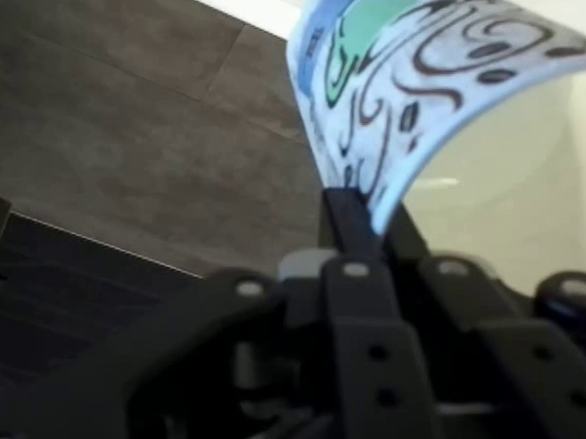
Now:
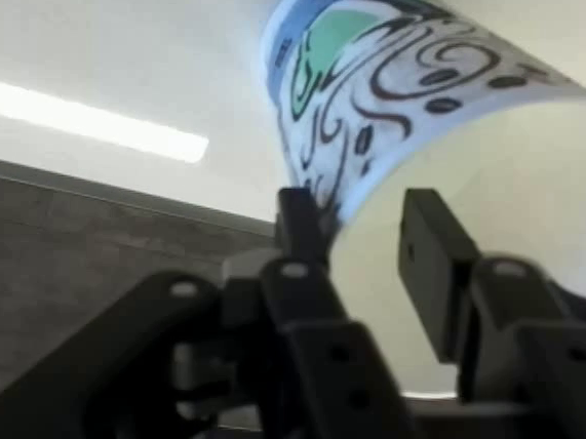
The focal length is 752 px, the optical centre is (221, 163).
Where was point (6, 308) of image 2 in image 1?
[156, 171]
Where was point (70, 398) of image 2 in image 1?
on the gripper
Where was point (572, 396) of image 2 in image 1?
on the gripper
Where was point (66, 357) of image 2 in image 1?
on the gripper
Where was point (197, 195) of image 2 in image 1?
hidden
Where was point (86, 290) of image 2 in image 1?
[231, 169]
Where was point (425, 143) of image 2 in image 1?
moved
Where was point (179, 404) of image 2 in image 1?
on the gripper
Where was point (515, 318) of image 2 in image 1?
on the gripper
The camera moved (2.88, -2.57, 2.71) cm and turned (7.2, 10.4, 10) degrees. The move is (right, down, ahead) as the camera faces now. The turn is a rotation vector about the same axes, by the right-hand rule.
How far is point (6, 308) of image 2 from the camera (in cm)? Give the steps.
Match in image 1: (156, 171)
Lens distortion: small
Without the rotation = (156, 171) rotated by (-7.2, -10.4, -10) degrees = (25, 292)
Parallax in x = 25 - 6 = 19 px
Pixels from centre = 25 - 221 = -196 px
Depth = (focal length × move right - pixels from centre × move ahead) / parallax = (752 × 2.88 - (-196) × 2.71) / 19 = (2165.76 - (-531.16)) / 19 = 2696.92 / 19 = 141.9 cm
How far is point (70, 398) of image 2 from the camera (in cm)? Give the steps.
Match in image 1: it moves with the camera, so can't triangulate
Estimated depth ≈ 9.4 cm
